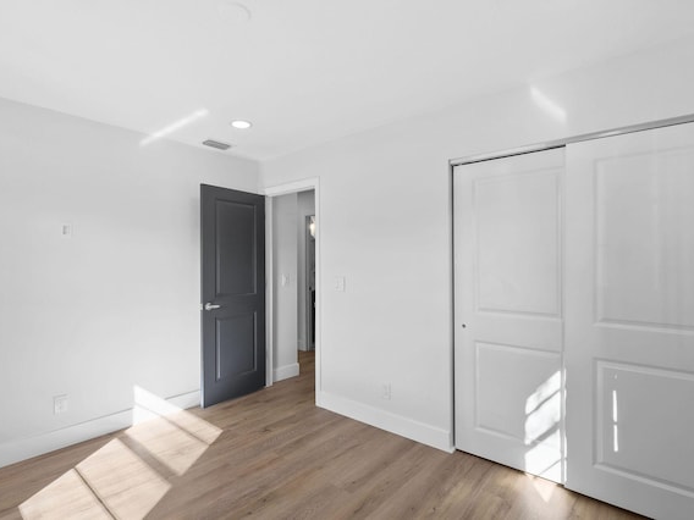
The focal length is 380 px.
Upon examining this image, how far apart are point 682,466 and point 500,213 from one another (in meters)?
1.63

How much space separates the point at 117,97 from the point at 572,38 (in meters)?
2.78

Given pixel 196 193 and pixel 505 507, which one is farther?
pixel 196 193

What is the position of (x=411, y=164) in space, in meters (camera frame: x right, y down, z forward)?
(0.50, -0.75, 2.97)

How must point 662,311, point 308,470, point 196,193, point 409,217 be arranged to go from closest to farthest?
point 662,311 < point 308,470 < point 409,217 < point 196,193

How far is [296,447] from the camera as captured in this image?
281 cm

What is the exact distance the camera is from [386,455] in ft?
8.83

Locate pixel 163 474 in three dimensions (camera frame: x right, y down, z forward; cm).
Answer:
(-120, 139, 242)

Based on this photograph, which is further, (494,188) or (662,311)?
(494,188)

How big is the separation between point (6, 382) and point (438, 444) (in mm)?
3057

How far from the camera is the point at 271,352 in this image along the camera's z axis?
13.9 ft

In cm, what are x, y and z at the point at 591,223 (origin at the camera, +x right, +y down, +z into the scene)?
(140, -21, 221)

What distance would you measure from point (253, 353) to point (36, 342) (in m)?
1.86

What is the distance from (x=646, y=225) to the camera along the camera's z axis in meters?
2.07

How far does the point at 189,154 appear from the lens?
3.62 m

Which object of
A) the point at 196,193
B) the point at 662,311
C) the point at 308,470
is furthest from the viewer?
the point at 196,193

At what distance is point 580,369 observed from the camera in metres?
2.25

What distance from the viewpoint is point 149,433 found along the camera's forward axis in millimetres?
3001

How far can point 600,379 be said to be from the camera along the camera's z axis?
2.20 metres

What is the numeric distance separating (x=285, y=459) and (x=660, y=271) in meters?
2.54

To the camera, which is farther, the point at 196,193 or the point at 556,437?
the point at 196,193

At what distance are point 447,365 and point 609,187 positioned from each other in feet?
4.96

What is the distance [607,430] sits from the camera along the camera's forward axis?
2178 mm
